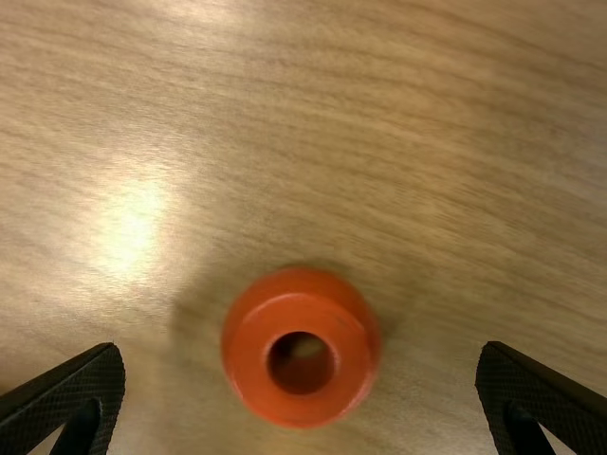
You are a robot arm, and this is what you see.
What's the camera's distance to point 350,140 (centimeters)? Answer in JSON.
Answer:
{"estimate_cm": 10.3}
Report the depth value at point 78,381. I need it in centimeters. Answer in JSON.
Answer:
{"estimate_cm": 7.7}
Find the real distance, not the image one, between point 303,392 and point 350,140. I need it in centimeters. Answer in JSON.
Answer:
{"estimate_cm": 6.9}
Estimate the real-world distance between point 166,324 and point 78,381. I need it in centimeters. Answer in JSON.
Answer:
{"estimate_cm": 3.6}
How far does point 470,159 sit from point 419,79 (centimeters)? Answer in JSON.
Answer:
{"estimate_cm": 2.6}
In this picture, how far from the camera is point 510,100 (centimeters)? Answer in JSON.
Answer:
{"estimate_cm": 10.0}
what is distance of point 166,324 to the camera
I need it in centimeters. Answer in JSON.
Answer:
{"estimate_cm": 11.3}
